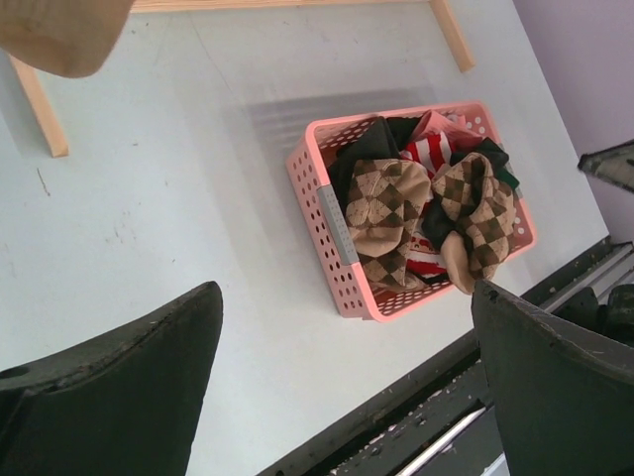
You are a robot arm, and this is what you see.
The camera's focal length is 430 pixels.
Quick one: point (472, 125) nearer the lens than point (310, 455)? True or false?
=> False.
Quick one: point (325, 435) nearer the lens than point (22, 377)? True or false?
=> False.
Quick one: point (438, 259) nearer the lens than point (432, 47)? True or false?
=> True.
how far is it point (438, 259) to point (132, 177)
=> 32.2 centimeters.
Tell me how far into the scene point (132, 177) sits, measured from the camera.
=> 41.4 centimeters.
How far apart are point (310, 455) and point (325, 435) in real space, point to point?
=> 2.4 centimeters.
Report the point-to-point distance between point (432, 47) and point (22, 377).
=> 71.5 centimeters.
